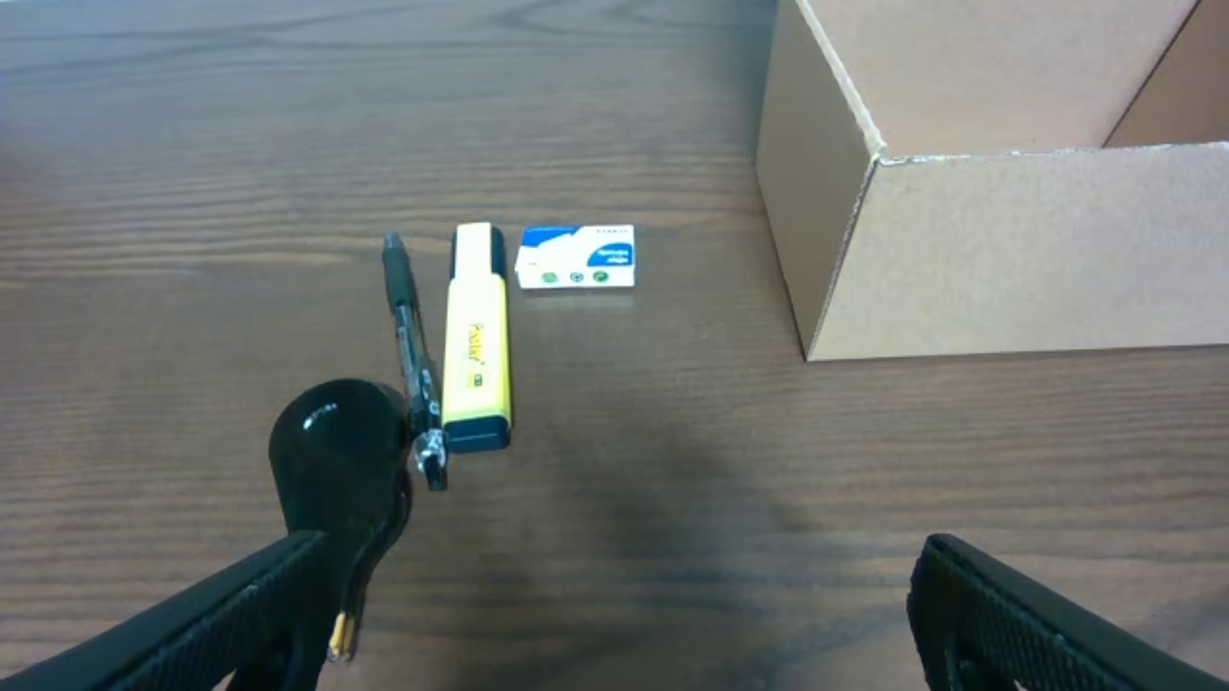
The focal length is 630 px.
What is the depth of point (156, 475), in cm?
23.5
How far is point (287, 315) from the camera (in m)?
0.283
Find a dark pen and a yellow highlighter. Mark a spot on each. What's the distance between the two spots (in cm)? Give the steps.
Dark pen: at (429, 453), depth ≈ 22.5 cm
Yellow highlighter: at (475, 342), depth ≈ 25.0 cm
Offset in the image plane ≈ 4.2 cm
Depth offset = 25.0 − 22.5 = 2.5 cm
Distance = √(offset in the image plane² + depth offset²) = √(4.2² + 2.5²) = 4.9 cm
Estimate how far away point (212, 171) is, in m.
0.353
